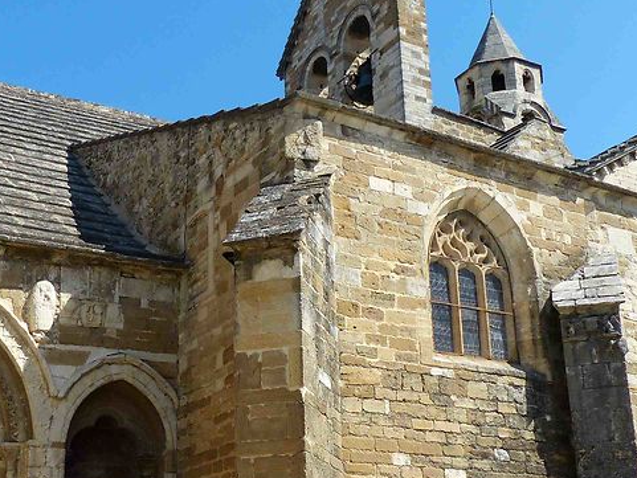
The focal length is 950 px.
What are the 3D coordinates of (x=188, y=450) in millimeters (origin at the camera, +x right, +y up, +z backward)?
(-1400, -2284, -10098)

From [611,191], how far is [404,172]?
3330 mm

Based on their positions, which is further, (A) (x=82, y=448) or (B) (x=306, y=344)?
(A) (x=82, y=448)

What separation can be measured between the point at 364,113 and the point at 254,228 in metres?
2.38

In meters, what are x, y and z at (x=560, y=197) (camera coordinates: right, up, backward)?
(3.05, 0.51, -12.19)

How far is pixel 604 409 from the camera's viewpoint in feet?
34.6

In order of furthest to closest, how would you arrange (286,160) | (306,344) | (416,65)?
(416,65) → (286,160) → (306,344)

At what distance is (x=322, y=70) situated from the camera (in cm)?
1615

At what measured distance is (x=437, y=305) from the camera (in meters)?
10.8

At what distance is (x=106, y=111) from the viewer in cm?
1559

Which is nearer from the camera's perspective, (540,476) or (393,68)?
(540,476)

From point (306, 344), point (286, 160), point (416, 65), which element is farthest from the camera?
point (416, 65)

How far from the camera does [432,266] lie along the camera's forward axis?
1099 centimetres

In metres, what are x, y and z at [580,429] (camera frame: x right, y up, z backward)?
(2.93, -2.13, -10.60)

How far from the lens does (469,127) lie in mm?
18532

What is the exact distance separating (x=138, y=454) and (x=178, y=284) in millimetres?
1989

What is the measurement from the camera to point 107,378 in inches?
398

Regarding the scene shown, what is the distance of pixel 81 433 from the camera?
10543mm

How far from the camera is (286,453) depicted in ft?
25.6

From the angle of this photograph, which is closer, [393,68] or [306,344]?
[306,344]

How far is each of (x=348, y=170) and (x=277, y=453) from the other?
144 inches

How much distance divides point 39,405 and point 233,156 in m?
3.42

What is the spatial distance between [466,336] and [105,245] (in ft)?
13.9
